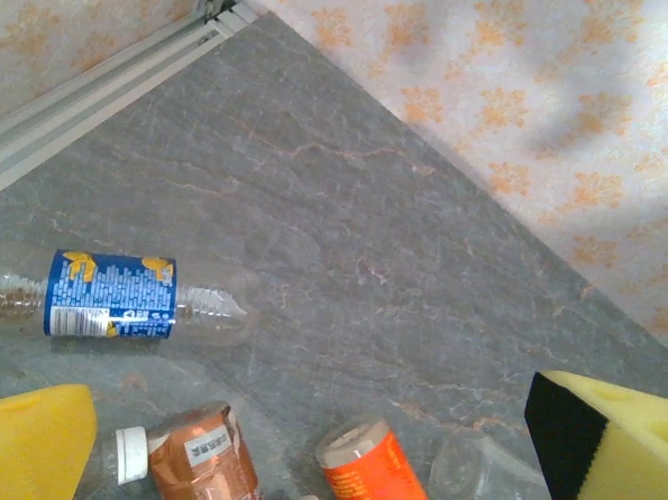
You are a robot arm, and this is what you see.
Forward distance along the gripper's axis, fingertips to the white cap at pixel (133,455)?
a: 0.103 m
b: 0.073 m
a
is the white cap at pixel (133,455) on the gripper's right side
a: Yes
b: No
b
